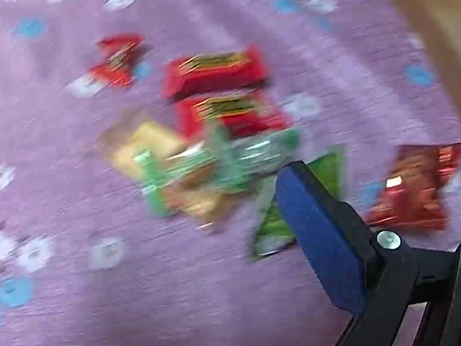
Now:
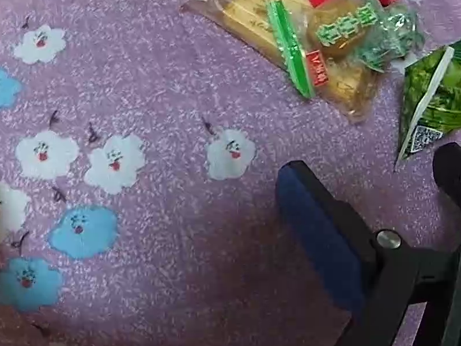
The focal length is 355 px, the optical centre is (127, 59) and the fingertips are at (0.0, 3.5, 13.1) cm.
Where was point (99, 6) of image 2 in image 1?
[37, 152]
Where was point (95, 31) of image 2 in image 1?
[32, 169]
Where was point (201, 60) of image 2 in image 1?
[96, 190]
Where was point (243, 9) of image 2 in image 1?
[129, 153]
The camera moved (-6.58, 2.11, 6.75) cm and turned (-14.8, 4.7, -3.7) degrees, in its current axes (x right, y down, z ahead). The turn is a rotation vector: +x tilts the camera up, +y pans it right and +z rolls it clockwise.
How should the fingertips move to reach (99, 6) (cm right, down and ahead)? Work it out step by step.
In image 1: (37, 152)
Lens distortion: too large to triangulate
Depth by eye ≈ 15.0 cm
Right of the camera = (x - centre x) * depth / focal length = (99 - 127) * 15.0 / 355 = -1.2 cm
Down from the camera = (y - centre y) * depth / focal length = (6 - 59) * 15.0 / 355 = -2.2 cm
Offset = (right, down, depth) - fingertips = (-1.2, -2.2, 15.0) - (0.0, 3.5, 13.1) = (-1.2, -5.7, 1.9) cm
Is that point where the fingertips would close? no
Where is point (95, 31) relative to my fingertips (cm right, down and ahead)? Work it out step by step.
In image 1: (32, 169)
Lens distortion: too large to triangulate
Depth by eye ≈ 14.3 cm
Right of the camera = (x - centre x) * depth / focal length = (95 - 127) * 14.3 / 355 = -1.3 cm
Down from the camera = (y - centre y) * depth / focal length = (31 - 59) * 14.3 / 355 = -1.1 cm
Offset = (right, down, depth) - fingertips = (-1.3, -1.1, 14.3) - (0.0, 3.5, 13.1) = (-1.3, -4.6, 1.2) cm
Is that point where the fingertips would close? no
